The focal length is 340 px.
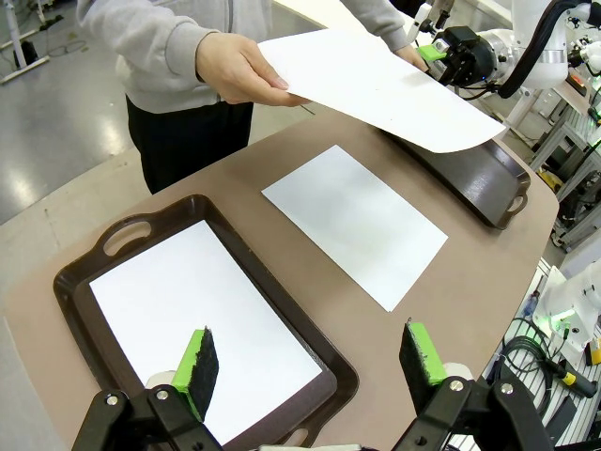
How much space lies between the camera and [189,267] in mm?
486

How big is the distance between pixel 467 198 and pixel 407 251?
20.1 centimetres

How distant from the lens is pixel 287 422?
39.5 cm

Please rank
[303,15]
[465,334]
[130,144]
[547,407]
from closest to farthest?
[465,334] < [547,407] < [303,15] < [130,144]

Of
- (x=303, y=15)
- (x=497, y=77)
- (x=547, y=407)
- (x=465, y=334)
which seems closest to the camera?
(x=497, y=77)

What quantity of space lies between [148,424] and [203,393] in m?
0.028

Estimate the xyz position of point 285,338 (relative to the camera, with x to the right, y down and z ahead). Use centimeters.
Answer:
(-1.9, 15.2, 45.6)

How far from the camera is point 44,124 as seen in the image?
1735 mm

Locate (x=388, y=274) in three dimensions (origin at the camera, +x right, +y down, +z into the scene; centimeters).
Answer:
(15.0, 7.5, 54.7)

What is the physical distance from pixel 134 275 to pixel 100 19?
1.336 feet

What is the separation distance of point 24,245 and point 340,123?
5.244 ft

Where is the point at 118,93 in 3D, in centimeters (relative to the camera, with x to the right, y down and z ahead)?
(-124.0, -94.0, 198.1)

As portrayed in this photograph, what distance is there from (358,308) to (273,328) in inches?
5.34

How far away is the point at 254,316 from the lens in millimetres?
466

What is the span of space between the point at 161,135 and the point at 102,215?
1.006 metres

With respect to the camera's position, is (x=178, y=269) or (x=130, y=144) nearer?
(x=178, y=269)

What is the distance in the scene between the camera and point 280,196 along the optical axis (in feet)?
1.946

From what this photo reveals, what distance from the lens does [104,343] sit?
401mm

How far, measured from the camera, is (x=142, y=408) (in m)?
0.090

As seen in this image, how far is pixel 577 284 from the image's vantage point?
0.645 m

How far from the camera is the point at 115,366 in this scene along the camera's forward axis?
38.7 cm

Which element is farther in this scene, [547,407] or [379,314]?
[547,407]

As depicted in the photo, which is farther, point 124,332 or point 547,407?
point 547,407
